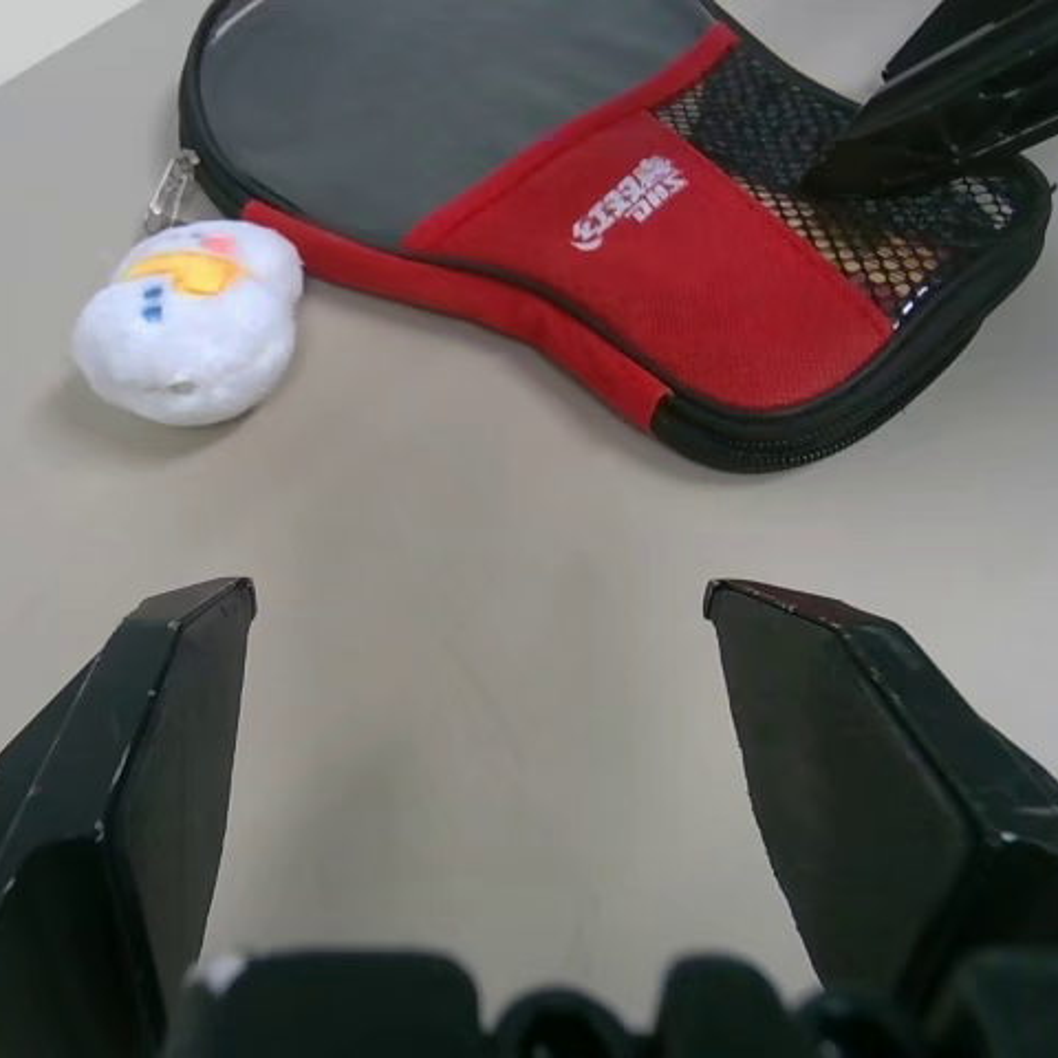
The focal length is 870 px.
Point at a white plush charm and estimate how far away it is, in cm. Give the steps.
Pixel: (184, 342)
Edges: (86, 308), (294, 334)
Size in the image = sqrt((294 - 86)**2 + (334 - 308)**2) = 210 px
Actual size ~ 5.0 cm
Depth = focal length * actual size / size in the image = 870 * 5.0 / 210 = 20.7 cm
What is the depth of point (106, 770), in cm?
6.2
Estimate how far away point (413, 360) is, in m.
0.23
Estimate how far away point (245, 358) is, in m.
0.21
